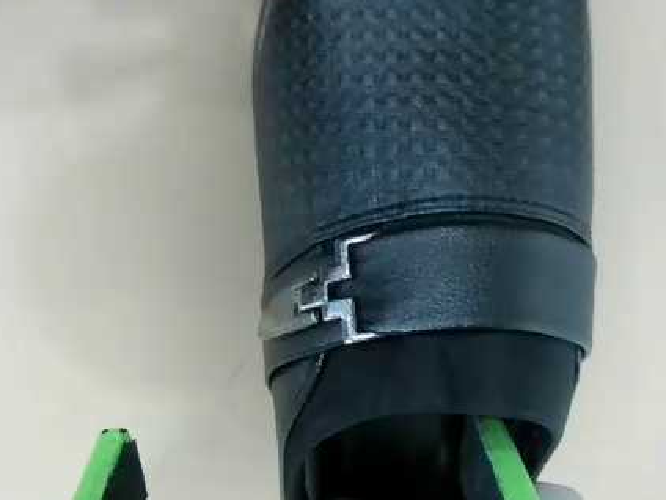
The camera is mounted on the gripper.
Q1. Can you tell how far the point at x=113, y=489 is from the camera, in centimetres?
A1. Around 10.7 centimetres.

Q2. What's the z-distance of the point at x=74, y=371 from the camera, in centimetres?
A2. Depth: 20.7 centimetres.

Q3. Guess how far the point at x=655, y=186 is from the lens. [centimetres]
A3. Approximately 19.9 centimetres.

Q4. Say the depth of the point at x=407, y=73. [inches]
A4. 4.8 inches or so.

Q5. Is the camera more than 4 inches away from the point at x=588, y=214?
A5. yes

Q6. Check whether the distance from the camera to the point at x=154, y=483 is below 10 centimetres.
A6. no

